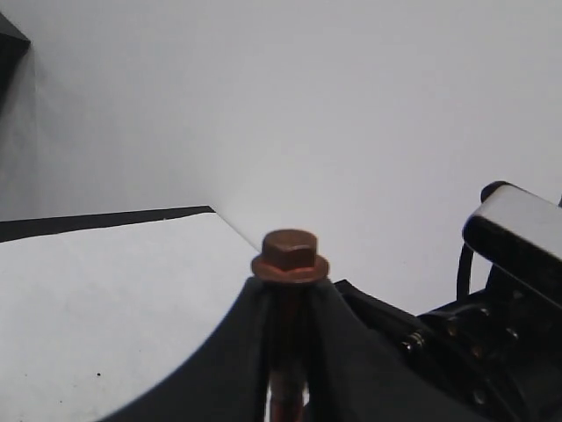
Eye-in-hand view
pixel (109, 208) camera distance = 44.5in
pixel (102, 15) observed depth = 42.3in
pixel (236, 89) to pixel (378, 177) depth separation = 5.2in
